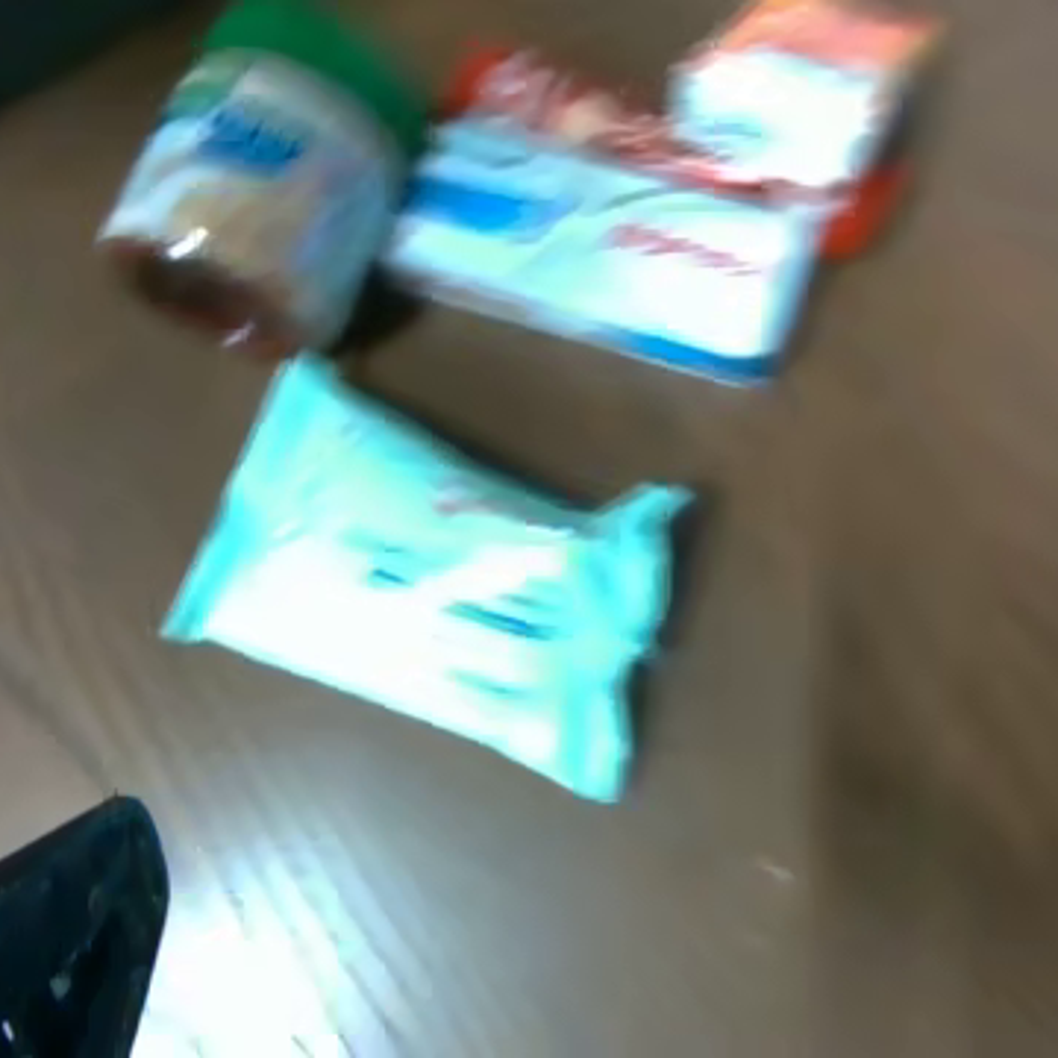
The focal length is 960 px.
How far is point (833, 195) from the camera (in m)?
0.29
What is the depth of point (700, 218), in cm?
28.7
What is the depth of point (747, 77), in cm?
27.7
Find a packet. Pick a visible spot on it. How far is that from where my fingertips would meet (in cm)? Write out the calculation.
Where the fingertips would meet: at (609, 875), depth ≈ 9.5 cm
Packet: at (401, 577), depth ≈ 25.4 cm
Forward = object depth - fingertip depth = 25.4 - 9.5 = 15.9 cm
Right of the fingertips ≈ -5.6 cm
Down from the fingertips ≈ -2.1 cm
Distance = sqrt(forward^2 + right^2 + down^2) = sqrt(15.9^2 + (-5.6)^2 + (-2.1)^2) = 17.0 cm
